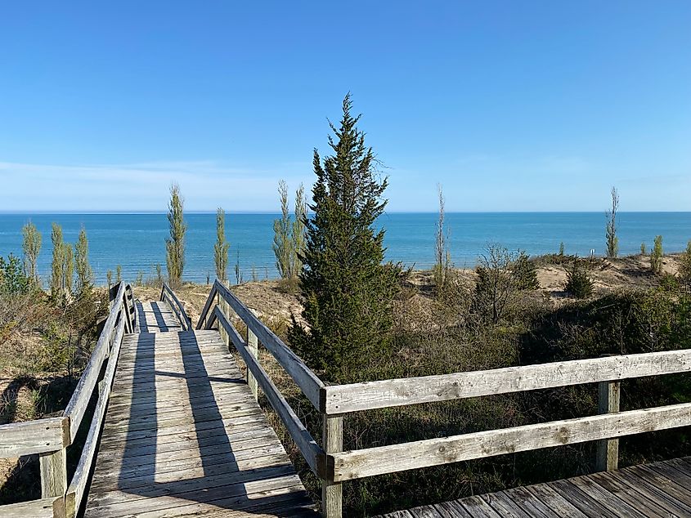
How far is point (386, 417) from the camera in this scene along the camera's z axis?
22.8 feet

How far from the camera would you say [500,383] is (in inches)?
125

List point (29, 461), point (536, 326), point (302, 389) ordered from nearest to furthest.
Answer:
point (302, 389) → point (29, 461) → point (536, 326)

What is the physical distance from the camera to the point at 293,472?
12.1 feet

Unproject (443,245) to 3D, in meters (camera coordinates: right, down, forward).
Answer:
(5.45, -0.75, 26.05)

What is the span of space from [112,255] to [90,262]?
9872 mm

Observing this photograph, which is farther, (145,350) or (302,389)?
(145,350)

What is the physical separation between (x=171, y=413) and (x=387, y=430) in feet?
9.86

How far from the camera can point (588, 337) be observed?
8641 millimetres

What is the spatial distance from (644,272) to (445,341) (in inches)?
759

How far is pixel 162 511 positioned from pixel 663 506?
3.36 metres

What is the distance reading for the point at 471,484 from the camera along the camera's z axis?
15.2 ft

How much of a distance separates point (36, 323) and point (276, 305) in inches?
415

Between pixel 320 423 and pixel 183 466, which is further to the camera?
pixel 320 423

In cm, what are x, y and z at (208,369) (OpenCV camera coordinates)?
(-192, 156, 659)

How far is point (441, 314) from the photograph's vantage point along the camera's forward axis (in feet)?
47.3

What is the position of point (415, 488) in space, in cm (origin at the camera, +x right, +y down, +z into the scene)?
(77, 251, 512)

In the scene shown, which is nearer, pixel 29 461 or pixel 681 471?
pixel 681 471

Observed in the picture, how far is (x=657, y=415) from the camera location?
3.58 m

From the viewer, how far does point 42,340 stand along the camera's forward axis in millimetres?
10109

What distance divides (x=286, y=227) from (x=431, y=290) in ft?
39.4

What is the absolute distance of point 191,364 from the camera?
684 centimetres

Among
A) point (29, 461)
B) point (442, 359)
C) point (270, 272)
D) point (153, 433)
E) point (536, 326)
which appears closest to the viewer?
point (153, 433)
